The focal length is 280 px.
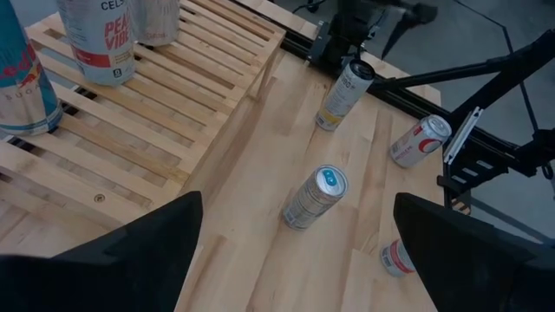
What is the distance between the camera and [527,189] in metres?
2.291

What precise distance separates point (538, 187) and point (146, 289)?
3.197m

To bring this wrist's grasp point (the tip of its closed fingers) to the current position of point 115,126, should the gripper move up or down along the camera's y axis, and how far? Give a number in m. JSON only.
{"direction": "up", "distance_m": 0.053}

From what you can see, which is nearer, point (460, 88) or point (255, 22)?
point (255, 22)

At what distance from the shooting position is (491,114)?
2.761 meters

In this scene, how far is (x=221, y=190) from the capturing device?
0.474 m

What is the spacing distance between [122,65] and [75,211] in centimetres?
22.3

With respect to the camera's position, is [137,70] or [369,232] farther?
[369,232]

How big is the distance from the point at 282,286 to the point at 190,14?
43.4 cm

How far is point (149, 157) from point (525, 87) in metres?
4.451

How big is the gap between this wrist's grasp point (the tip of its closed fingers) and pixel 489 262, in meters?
0.059

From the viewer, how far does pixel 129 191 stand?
0.266 m

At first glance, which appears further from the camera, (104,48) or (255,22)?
(255,22)

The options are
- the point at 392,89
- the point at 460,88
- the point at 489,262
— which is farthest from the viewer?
the point at 460,88

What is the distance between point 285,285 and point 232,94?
0.954 feet

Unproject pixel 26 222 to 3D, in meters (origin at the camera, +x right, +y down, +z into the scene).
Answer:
(-0.328, 0.083, 0.361)

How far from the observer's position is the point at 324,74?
2.419 ft

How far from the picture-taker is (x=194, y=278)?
391 mm

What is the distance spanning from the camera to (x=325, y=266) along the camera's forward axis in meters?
0.461

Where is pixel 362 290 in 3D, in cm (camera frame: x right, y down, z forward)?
(13.6, 21.7, 46.0)

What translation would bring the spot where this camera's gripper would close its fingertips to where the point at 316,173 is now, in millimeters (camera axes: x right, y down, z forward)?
(41, 2, 280)

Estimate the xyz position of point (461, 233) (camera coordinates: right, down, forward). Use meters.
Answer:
(0.050, 0.020, 0.076)

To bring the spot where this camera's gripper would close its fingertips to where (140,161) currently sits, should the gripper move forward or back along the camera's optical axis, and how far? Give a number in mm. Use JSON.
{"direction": "forward", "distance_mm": 171}

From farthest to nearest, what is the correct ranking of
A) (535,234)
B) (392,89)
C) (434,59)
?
(434,59)
(535,234)
(392,89)

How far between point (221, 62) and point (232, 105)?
7.7 centimetres

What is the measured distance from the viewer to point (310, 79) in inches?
27.85

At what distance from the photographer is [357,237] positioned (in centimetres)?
51.0
